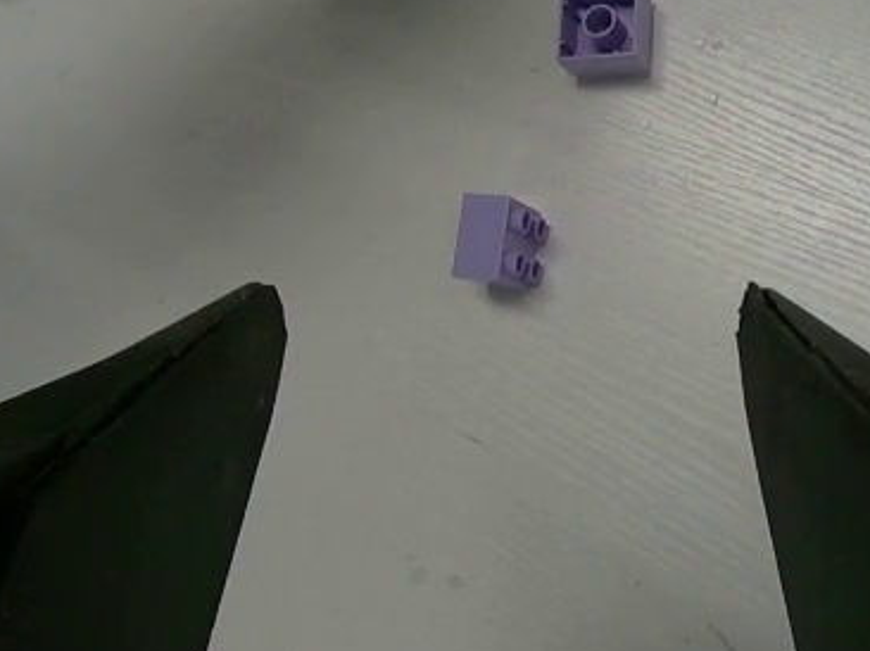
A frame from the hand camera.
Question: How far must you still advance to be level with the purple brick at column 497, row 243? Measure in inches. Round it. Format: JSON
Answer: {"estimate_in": 5}

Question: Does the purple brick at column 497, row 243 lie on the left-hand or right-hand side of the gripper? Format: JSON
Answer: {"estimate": "left"}

